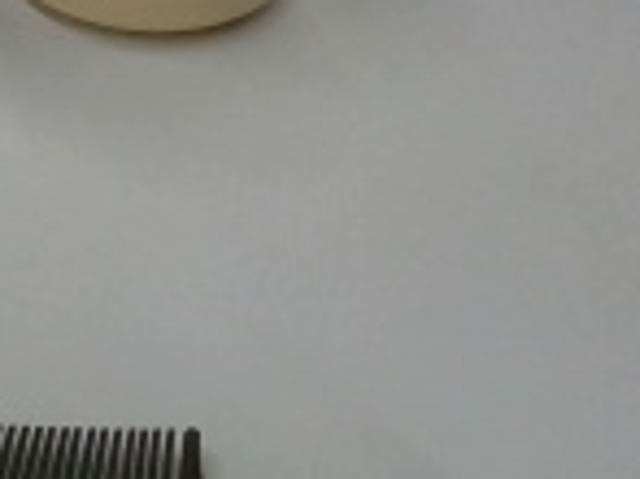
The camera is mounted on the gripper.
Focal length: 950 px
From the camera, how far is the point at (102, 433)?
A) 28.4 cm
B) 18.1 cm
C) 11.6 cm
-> B
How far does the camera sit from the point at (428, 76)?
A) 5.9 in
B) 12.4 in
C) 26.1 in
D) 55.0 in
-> B
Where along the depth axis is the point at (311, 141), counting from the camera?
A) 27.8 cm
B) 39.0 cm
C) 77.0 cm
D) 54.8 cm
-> A
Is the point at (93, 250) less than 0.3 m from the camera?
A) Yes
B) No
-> A
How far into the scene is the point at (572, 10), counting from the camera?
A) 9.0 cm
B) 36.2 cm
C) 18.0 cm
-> B
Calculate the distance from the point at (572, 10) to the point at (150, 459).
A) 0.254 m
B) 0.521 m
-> A
